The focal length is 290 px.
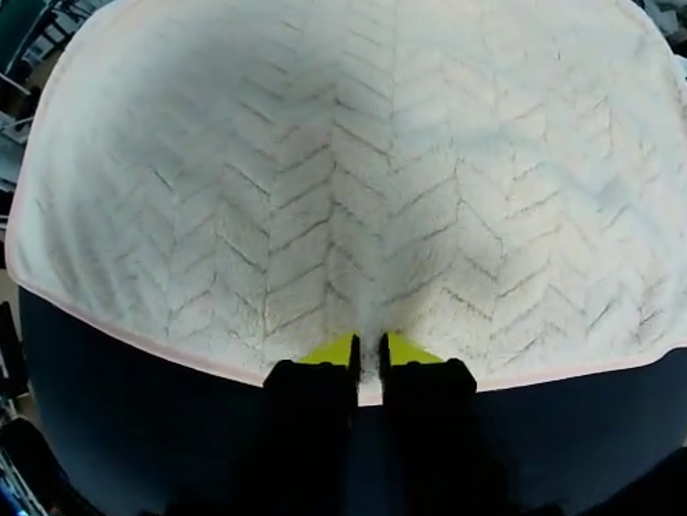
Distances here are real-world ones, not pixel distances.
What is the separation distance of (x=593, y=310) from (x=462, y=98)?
0.392ft

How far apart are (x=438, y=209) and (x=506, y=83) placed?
0.082 meters

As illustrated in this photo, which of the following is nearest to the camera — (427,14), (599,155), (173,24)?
(599,155)

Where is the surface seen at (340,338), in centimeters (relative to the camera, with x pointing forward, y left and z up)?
(10.8, 0.1, -3.0)

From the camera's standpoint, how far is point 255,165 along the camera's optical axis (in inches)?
4.84

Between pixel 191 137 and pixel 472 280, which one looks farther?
pixel 191 137

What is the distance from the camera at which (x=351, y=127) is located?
11.8 centimetres

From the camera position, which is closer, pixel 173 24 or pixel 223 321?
pixel 223 321

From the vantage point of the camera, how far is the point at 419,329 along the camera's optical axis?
0.107m

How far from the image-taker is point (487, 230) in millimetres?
106

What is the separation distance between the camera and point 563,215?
0.102 metres

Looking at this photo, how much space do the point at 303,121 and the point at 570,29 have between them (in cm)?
20.2

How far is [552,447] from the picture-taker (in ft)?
0.323

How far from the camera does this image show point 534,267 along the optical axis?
10.2 centimetres

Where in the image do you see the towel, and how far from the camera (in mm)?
[368,143], 116 mm

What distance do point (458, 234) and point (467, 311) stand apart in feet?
0.101

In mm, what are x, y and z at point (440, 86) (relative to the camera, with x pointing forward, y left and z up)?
(116, -45, 81)

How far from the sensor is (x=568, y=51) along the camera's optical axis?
4.24 inches
